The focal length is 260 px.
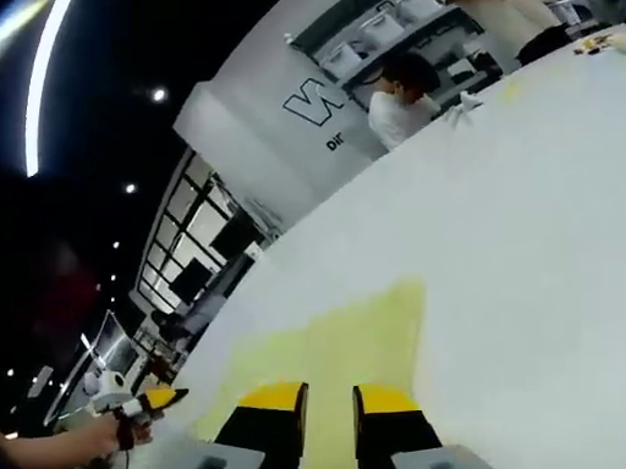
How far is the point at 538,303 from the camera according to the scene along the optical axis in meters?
0.117

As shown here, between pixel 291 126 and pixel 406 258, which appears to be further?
pixel 291 126

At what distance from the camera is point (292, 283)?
54.2 centimetres

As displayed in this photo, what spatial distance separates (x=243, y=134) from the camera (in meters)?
2.541

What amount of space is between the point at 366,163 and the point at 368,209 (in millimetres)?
2199

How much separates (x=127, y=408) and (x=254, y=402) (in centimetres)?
35.5

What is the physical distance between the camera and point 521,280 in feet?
0.466

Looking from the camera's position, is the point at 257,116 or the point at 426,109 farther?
the point at 257,116

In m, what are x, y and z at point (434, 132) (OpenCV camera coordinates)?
(0.352, -0.313, 0.666)

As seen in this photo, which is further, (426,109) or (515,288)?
(426,109)

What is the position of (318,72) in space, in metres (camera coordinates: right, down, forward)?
(0.040, -1.650, 2.250)

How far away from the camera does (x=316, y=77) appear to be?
7.507ft

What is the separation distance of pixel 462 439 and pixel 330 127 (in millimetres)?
2734

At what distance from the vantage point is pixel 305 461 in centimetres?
14.7

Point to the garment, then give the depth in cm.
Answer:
[344,340], 25.2 cm

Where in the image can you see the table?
(552, 230)

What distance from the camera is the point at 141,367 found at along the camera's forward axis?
69.7 cm

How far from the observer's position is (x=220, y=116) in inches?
98.39

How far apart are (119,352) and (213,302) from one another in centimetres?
168.4
